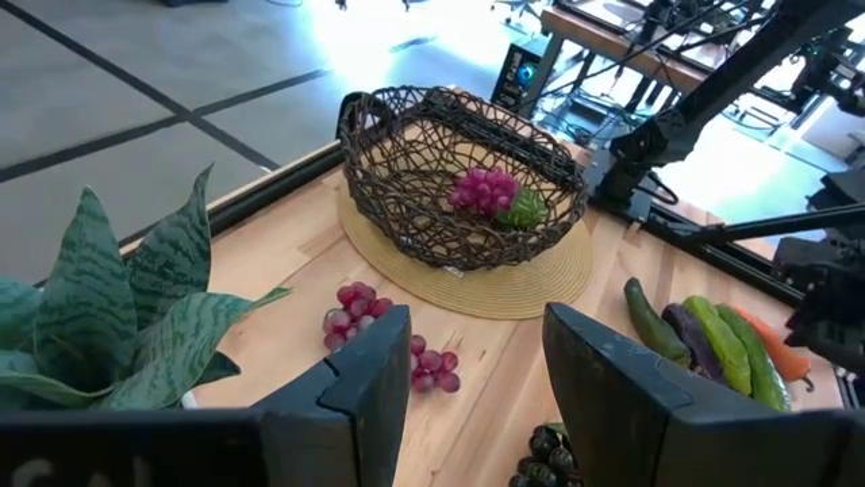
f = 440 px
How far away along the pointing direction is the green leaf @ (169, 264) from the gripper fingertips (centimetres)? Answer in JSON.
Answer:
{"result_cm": 11.2}
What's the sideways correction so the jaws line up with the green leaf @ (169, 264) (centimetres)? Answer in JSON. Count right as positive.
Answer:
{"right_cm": -14.9}
